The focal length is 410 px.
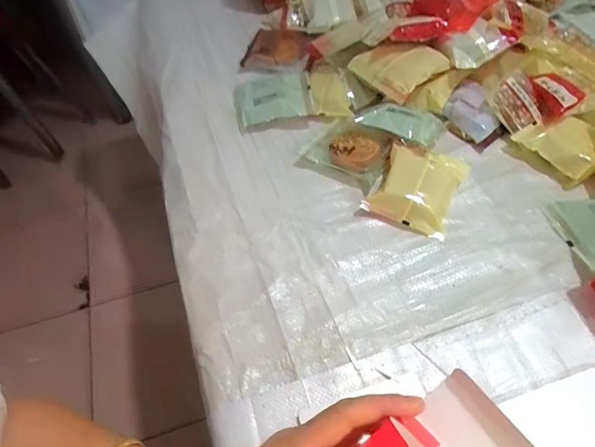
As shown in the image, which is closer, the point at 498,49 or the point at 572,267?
the point at 572,267

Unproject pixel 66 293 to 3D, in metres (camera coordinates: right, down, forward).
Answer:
(-0.733, 0.222, 1.295)

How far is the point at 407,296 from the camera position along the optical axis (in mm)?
478

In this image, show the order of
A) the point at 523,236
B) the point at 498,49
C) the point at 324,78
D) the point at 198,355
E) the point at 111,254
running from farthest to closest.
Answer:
the point at 111,254, the point at 324,78, the point at 498,49, the point at 523,236, the point at 198,355

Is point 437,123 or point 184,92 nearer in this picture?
point 437,123

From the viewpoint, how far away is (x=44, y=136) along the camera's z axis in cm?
156.0

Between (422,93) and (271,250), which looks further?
(422,93)

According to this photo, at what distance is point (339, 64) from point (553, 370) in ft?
1.662

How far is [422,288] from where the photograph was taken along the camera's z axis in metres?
0.481

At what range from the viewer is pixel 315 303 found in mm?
482

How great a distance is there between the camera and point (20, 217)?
1.544m

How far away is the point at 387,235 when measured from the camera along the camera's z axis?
0.522 metres

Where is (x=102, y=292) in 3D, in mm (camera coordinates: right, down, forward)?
(-705, 250, 1472)

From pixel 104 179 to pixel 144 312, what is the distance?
726 mm

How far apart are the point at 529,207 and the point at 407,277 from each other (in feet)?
0.634

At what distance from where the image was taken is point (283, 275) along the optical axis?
49.9 cm

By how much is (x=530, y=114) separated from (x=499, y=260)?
0.232 metres

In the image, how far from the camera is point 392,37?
585 millimetres

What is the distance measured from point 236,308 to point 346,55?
421 millimetres

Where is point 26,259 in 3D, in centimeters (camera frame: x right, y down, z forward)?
(-107.5, 14.2, 161.7)

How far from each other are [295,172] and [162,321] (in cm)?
92.6

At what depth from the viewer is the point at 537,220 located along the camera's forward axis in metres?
0.516

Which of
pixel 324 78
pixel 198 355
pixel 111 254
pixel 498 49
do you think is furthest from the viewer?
pixel 111 254
